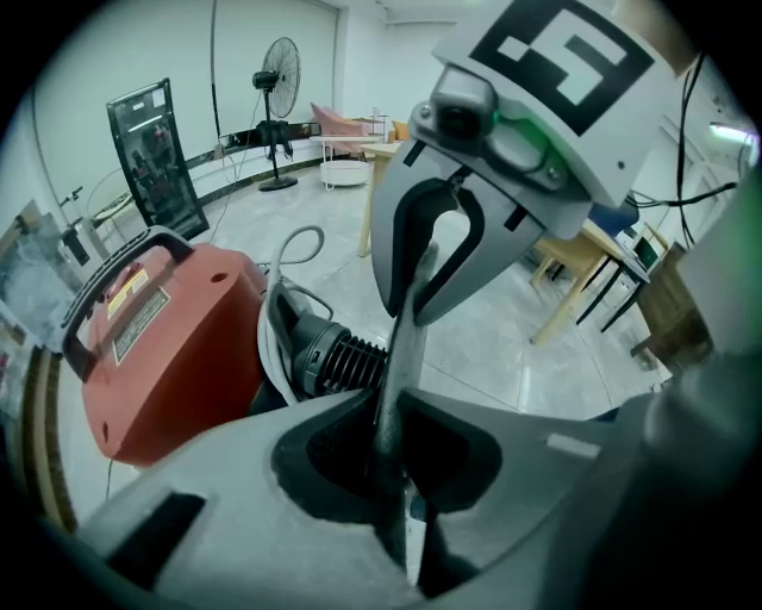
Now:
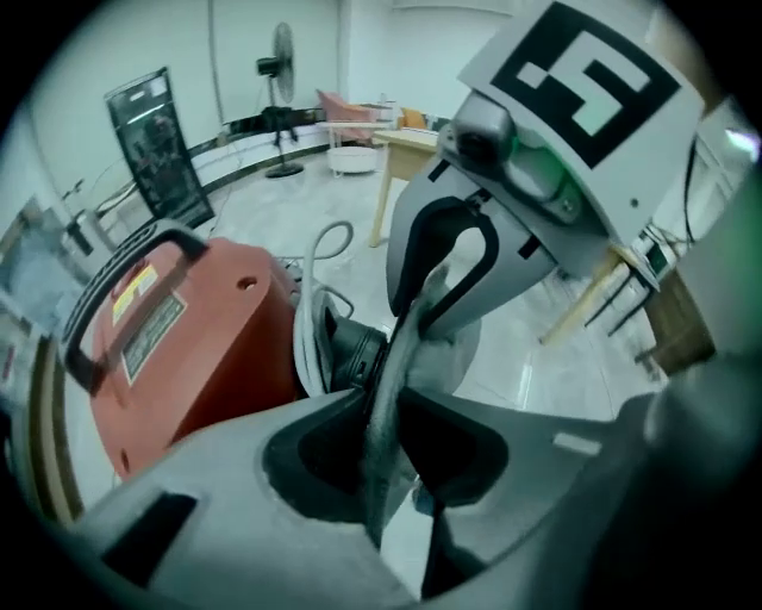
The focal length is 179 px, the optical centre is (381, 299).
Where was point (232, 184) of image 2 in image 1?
[227, 196]
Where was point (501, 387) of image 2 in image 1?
[492, 387]
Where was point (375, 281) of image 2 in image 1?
[364, 288]
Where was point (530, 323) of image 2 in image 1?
[520, 323]
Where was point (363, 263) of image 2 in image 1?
[351, 273]
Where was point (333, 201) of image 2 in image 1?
[324, 214]
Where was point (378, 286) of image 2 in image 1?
[366, 294]
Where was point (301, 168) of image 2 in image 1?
[295, 181]
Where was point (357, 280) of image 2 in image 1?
[345, 289]
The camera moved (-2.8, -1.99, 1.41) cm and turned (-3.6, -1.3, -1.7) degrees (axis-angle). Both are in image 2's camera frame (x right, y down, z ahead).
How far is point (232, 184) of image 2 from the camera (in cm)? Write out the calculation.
Match in image 1: (227, 196)
Lens distortion: too large to triangulate
Depth by eye ≈ 132.8 cm
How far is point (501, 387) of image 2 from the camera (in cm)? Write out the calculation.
Match in image 1: (492, 387)
Lens distortion: too large to triangulate
Depth by eye ≈ 47.8 cm
